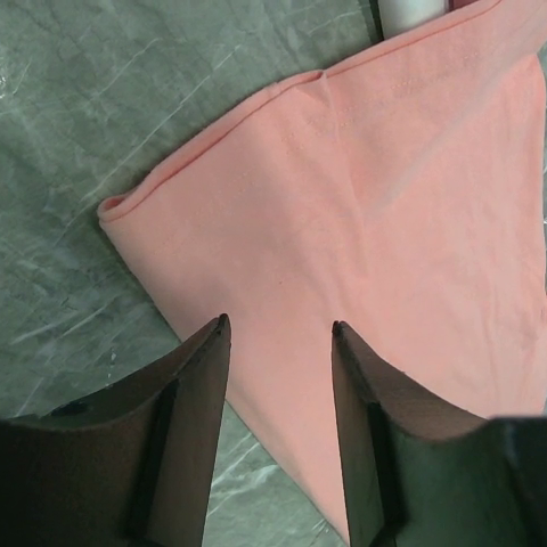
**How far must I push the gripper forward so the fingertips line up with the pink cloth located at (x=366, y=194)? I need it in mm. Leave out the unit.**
114

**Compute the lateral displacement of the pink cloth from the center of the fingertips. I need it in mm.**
right: 43

